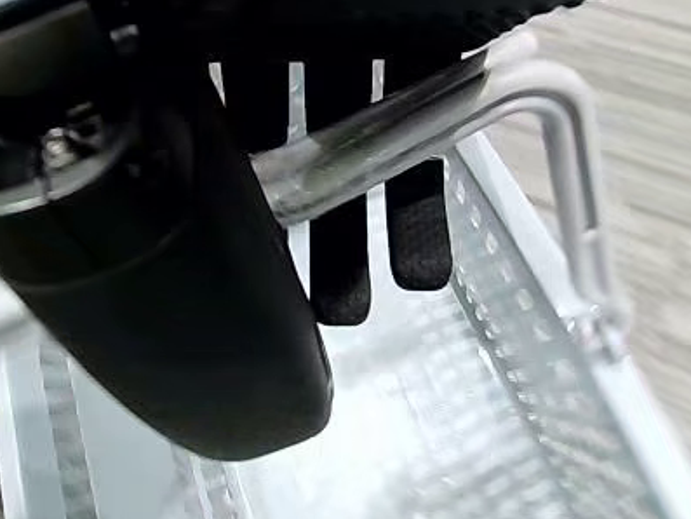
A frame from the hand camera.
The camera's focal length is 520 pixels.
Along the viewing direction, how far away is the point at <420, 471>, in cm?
approximately 37.8 centimeters
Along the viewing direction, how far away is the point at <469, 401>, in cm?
approximately 38.9 centimeters
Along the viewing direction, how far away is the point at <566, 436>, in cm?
approximately 31.6 centimeters
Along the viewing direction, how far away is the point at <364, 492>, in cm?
approximately 37.7 centimeters
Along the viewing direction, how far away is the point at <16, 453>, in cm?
approximately 25.2 centimeters
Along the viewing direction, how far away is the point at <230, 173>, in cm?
approximately 6.1 centimeters
